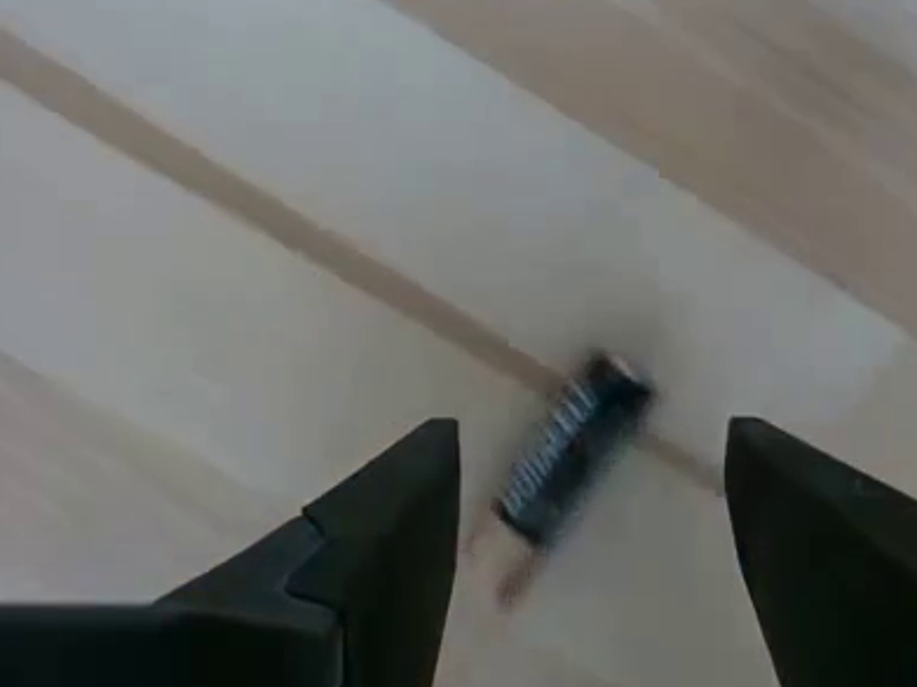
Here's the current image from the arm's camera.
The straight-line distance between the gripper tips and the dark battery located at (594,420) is 2 centimetres.
